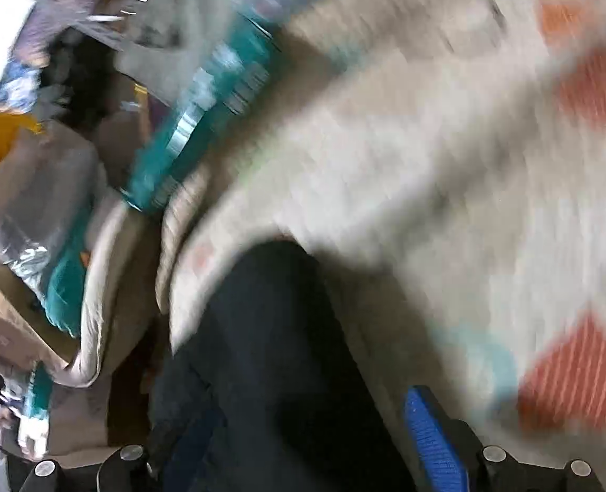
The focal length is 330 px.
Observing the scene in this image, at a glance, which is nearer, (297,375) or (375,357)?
(297,375)

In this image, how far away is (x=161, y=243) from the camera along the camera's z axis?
0.491m

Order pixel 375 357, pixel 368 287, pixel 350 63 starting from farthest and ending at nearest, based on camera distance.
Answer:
pixel 350 63, pixel 368 287, pixel 375 357

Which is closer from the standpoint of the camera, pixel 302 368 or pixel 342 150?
pixel 302 368

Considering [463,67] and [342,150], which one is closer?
[463,67]

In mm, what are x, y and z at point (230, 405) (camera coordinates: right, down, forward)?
(-40, 85, 157)

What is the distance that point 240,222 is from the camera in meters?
0.347

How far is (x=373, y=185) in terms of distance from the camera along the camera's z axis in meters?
0.218

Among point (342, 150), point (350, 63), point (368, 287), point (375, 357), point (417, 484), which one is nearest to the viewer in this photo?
point (417, 484)

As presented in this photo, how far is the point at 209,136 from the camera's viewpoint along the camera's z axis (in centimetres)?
39.2

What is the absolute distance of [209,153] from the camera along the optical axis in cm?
41.4

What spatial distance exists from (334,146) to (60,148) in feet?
2.278

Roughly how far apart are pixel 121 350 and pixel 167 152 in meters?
0.395

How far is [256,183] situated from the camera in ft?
1.203

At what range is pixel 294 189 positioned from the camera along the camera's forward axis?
299 millimetres

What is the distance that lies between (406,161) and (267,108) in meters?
0.241

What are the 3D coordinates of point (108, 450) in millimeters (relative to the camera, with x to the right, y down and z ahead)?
(-711, 688, 828)

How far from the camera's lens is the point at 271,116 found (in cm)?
38.7

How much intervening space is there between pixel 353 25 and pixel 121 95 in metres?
0.686

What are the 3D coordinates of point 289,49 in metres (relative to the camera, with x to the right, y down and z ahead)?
(-0.018, -0.249, 0.353)

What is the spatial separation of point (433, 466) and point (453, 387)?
0.234 ft

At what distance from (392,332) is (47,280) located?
649 millimetres

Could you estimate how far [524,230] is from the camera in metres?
0.144
